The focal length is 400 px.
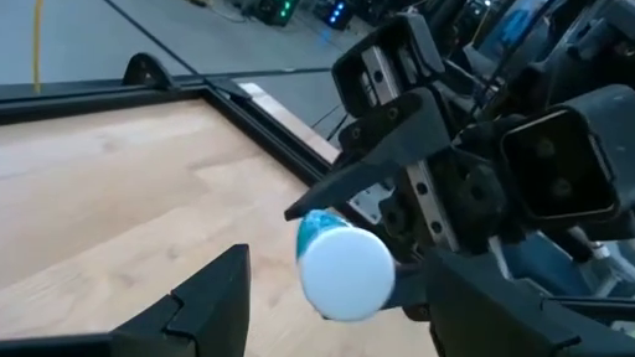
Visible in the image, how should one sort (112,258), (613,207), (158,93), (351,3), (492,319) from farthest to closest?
(351,3) → (158,93) → (112,258) → (613,207) → (492,319)

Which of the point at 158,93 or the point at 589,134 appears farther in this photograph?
the point at 158,93

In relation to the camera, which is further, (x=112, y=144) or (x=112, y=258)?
(x=112, y=144)

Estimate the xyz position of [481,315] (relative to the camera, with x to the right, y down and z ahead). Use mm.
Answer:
(32, 26, 77)

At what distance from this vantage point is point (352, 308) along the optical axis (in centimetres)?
10.0

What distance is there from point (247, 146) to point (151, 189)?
7.79 inches

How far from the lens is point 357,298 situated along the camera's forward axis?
0.329 feet

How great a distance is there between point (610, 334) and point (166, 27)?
140.87 inches

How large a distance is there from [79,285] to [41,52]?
2304 mm

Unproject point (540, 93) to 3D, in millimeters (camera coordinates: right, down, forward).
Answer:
(123, -47, 225)

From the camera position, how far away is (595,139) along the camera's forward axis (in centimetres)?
15.6

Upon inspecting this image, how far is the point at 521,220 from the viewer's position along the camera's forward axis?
0.190 meters

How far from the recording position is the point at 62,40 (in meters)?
2.257

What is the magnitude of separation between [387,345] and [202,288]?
1.294 ft

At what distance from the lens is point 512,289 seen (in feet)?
0.256

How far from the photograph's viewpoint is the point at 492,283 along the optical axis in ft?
0.265

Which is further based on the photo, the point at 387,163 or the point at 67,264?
the point at 67,264

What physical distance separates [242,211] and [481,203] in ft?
1.081

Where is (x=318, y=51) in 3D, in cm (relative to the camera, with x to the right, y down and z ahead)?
(0.3, -159.9, 511.6)

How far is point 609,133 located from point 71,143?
444 mm

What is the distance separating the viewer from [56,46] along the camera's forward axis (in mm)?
2177

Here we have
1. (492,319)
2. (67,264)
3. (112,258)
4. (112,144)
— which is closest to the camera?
(492,319)

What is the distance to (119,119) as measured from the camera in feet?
1.574
